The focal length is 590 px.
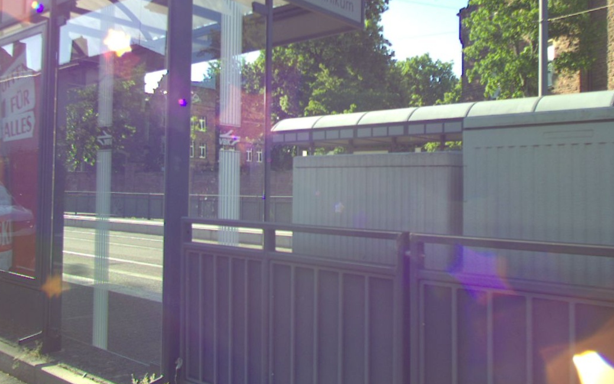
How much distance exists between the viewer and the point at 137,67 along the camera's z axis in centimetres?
607

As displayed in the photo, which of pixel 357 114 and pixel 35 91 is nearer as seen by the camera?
pixel 35 91

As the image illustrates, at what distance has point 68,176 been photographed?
4.18 meters

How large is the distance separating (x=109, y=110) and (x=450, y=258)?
31.2ft

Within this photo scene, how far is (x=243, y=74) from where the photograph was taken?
11.4ft

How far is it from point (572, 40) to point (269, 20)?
103 feet

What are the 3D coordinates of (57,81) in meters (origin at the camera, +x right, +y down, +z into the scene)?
(-1.71, -0.73, 3.95)

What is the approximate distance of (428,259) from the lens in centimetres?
1228

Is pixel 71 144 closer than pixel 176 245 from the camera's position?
Yes

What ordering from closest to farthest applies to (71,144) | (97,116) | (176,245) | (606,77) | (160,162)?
1. (160,162)
2. (97,116)
3. (71,144)
4. (176,245)
5. (606,77)

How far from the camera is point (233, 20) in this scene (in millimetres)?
3405

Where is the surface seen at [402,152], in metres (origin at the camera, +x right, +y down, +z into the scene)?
(0.38, -0.16, 2.37)

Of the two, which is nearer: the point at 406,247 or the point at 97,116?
the point at 97,116

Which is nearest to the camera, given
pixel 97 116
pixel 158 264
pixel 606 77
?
pixel 97 116

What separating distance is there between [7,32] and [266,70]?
2.22 m

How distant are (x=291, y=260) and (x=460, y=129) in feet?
14.5

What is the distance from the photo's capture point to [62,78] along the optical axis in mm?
3929

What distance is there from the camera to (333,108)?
41.5m

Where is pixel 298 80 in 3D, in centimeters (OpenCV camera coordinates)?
(-67, -806, 4333)

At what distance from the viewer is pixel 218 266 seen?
1148cm

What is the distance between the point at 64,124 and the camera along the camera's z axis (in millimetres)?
3890

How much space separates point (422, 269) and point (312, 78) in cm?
3388

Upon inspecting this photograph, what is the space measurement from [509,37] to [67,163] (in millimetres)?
26196
